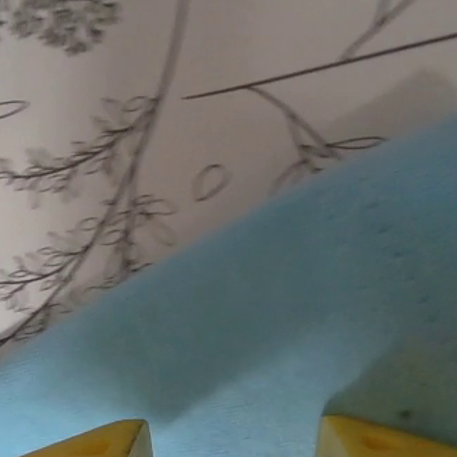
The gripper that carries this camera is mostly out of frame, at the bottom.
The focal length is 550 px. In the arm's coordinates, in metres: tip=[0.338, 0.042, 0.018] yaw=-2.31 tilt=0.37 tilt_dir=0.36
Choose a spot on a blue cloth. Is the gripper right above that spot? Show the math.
Blue cloth: at (337, 347)
Where the gripper would land: (241, 433)
Error right in the picture ~ 0.016 m
Error up in the picture ~ 0.019 m
Picture right, in the arm's axes = (cos(yaw), sin(yaw)) = (cos(-2.31), sin(-2.31)) = (-0.674, -0.739)
Picture up, in the arm's axes = (-sin(yaw), cos(yaw)) = (0.739, -0.674)
Move = error right * picture right + error up * picture up = 0.016 * (-0.674, -0.739) + 0.019 * (0.739, -0.674) = (0.003, -0.025) m
Goal = tip + move = (0.338, 0.042) + (0.003, -0.025) = (0.341, 0.017) m
Distance to move = sqrt(0.003**2 + (-0.025)**2) = 0.025 m
Lined up (within 0.02 m)? 0.025 >= 0.02, so no
